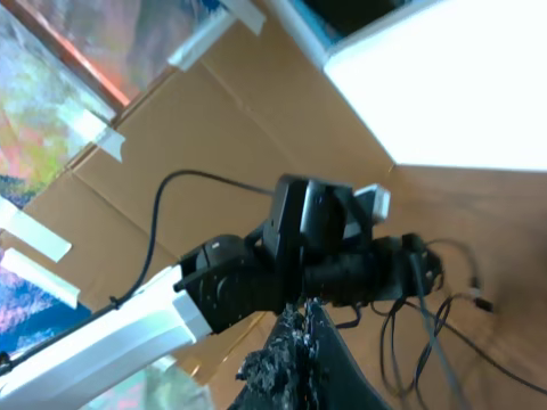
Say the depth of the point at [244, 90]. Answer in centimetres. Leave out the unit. 90.6
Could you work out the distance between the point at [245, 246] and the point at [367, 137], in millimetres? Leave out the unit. 782
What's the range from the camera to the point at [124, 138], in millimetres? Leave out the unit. 837
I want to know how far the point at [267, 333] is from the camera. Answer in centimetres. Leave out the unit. 92.4
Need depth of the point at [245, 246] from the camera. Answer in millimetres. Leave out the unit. 343
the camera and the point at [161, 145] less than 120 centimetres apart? yes
